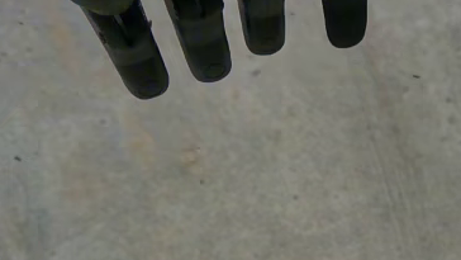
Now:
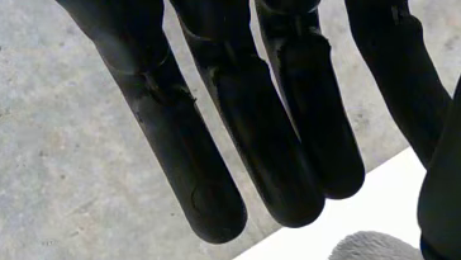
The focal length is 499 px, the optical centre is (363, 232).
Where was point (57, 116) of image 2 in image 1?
[320, 249]
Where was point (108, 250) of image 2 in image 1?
out of view
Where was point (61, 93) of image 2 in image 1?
[327, 232]
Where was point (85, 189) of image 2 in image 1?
out of view
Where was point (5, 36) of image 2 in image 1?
[301, 189]
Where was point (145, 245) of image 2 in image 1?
out of view
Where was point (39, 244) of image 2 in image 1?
out of view
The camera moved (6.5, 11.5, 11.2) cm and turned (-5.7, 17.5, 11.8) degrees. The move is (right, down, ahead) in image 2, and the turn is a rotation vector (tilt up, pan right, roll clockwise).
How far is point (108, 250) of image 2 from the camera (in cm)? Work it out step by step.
In image 1: out of view, so can't triangulate
Estimated depth: about 56.7 cm
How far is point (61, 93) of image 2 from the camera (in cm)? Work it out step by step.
In image 1: (327, 232)
Lens distortion: small
Corrected for the turn = (327, 232) rotated by (5.7, -17.5, -11.8) degrees = (161, 205)
Shift in y = 205 - 93 = 112 px
Pixels from centre = 205 - 232 = -27 px
Depth = (focal length * move down - pixels from centre * move ahead) / shift = (499 * 11.5 - (-27) * 11.2) / 112 = (5738.5 - (-302.4)) / 112 = 6040.9 / 112 = 53.9 cm
